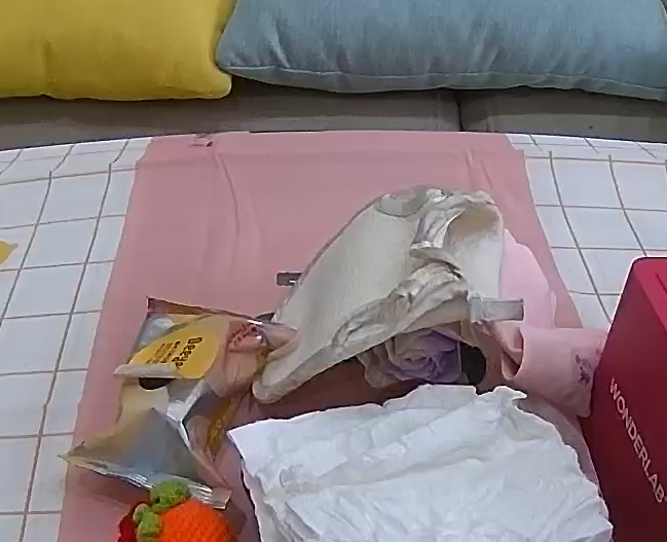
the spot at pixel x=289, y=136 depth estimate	59.8 cm
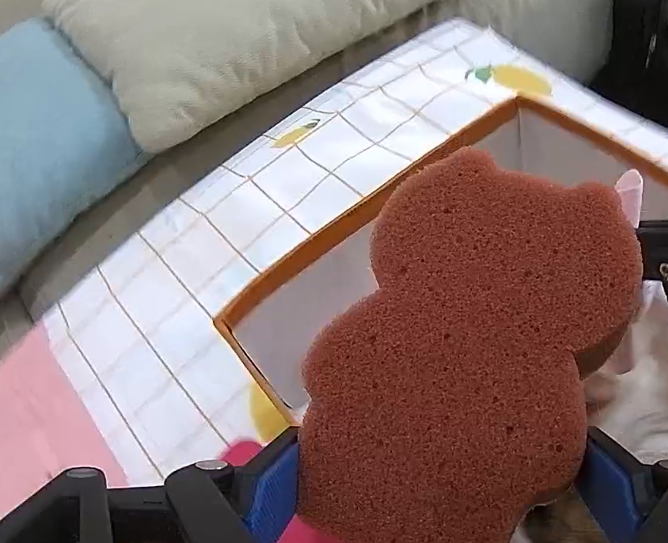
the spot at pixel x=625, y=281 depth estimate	12.9 cm
